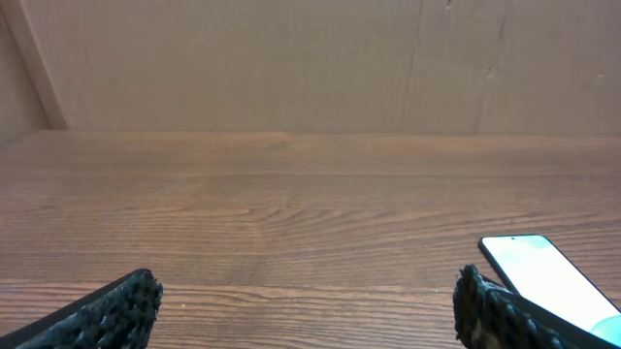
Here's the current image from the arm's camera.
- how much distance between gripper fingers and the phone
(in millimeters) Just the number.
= 310
